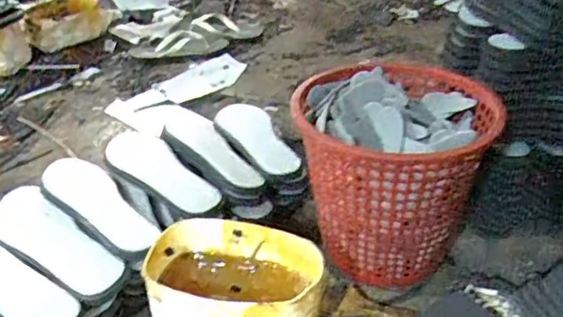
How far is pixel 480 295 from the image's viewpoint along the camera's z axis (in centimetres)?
71.5

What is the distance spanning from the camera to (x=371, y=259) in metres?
0.732

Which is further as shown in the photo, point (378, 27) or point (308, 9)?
point (308, 9)

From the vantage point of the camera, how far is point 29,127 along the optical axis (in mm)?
1124

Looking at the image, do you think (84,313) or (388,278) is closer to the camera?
(84,313)

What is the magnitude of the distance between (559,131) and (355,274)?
346 mm

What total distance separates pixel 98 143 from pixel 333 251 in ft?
1.882

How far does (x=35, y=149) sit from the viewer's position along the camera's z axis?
3.497 feet

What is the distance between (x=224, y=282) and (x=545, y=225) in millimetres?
508

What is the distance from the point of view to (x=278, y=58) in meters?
1.391

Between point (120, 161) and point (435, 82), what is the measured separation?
1.575ft

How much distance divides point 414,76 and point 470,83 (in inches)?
3.03

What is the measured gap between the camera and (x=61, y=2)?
1339 mm

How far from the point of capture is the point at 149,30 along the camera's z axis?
1542mm

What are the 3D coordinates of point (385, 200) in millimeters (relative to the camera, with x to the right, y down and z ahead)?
(124, 50, 655)

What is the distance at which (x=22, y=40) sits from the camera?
1.314m

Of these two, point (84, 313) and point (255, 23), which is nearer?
point (84, 313)

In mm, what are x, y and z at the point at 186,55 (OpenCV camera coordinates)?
(-236, -254, 1363)

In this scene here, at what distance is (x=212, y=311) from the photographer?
0.597 meters

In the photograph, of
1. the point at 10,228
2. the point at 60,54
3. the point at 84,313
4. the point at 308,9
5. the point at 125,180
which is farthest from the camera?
the point at 308,9

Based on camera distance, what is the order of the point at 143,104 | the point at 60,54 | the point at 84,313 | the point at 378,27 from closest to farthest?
the point at 84,313, the point at 143,104, the point at 60,54, the point at 378,27

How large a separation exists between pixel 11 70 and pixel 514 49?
1084 mm

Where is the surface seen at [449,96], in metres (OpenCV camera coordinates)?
(0.233, -0.087, 0.767)
